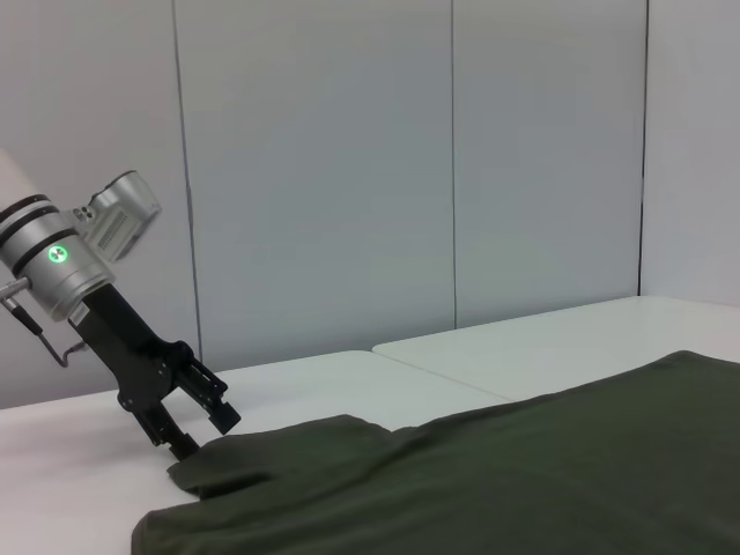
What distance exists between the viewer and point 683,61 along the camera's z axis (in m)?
1.123

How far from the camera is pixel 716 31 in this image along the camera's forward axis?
1.072 metres

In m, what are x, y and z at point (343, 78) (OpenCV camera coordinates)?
(-0.044, -0.270, 0.941)

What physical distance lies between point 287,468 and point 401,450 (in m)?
0.092

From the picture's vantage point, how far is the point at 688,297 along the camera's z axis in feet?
3.833

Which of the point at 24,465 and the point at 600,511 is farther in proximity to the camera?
the point at 24,465

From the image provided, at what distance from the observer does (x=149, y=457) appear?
594mm

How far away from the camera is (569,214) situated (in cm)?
114.9

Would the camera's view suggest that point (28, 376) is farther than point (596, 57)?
No

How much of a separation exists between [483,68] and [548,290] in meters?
0.370

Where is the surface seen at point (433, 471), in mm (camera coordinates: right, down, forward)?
(42, 143, 524)

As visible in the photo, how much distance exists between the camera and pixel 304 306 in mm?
954

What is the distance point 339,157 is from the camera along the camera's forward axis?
37.50 inches

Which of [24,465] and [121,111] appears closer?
[24,465]

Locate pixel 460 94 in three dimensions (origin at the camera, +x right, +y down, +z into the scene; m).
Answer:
(0.123, -0.271, 1.026)

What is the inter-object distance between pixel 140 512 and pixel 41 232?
235mm

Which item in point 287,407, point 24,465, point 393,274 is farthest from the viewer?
point 393,274

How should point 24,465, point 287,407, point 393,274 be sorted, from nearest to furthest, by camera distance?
point 24,465, point 287,407, point 393,274

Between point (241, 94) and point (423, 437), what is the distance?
1.691 ft

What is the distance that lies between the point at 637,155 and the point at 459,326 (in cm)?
44.1

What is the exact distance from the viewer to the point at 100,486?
0.541 m

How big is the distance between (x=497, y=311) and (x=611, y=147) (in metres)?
0.340

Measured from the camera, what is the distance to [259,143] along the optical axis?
2.956 ft
